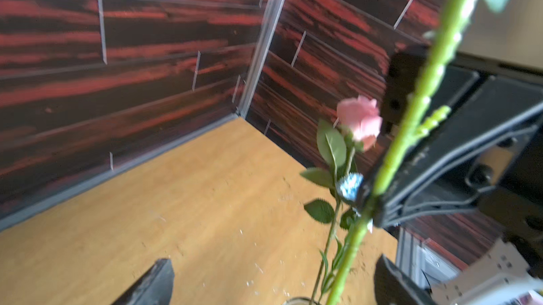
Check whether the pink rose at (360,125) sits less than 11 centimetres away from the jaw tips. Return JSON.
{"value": false}
